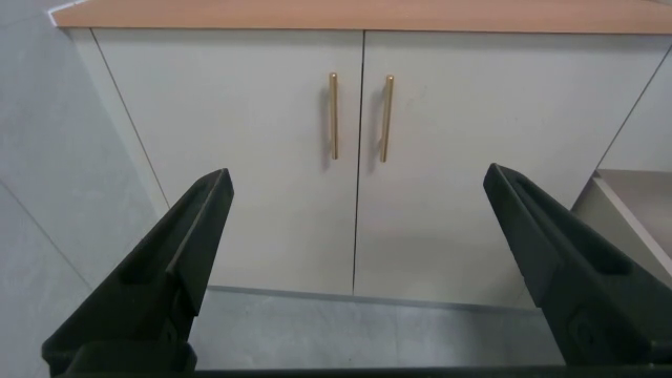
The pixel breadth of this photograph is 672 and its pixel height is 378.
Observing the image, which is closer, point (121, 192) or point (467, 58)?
point (467, 58)

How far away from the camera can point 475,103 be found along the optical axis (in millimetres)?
495

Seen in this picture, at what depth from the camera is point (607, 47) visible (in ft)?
1.409

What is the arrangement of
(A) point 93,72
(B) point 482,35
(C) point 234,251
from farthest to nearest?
(C) point 234,251
(A) point 93,72
(B) point 482,35

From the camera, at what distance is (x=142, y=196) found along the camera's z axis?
67.0 cm

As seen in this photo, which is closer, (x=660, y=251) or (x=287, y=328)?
(x=660, y=251)

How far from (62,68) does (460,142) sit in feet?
1.952

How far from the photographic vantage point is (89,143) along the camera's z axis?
20.98 inches

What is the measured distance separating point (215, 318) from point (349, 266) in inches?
16.83

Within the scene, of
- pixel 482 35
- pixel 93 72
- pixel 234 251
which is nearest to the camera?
pixel 482 35

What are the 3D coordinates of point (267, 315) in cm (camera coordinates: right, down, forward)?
(-18.6, 33.9, 94.7)

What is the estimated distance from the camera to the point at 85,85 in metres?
0.515

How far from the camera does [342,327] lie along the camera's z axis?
921 millimetres

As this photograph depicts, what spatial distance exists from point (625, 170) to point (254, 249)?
28.26 inches

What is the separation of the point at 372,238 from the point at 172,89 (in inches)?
18.12

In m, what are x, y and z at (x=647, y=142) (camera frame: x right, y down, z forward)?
(0.485, -0.080, 0.519)

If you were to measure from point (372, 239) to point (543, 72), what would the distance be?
0.424 metres

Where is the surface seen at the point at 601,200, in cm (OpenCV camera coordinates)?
(43.8, 1.1, 55.2)

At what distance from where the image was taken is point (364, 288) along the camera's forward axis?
84.9 centimetres

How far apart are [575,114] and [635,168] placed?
17.1cm

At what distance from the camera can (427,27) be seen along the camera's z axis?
42.6 cm

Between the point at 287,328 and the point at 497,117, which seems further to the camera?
the point at 287,328

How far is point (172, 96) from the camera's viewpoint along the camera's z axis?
0.531m
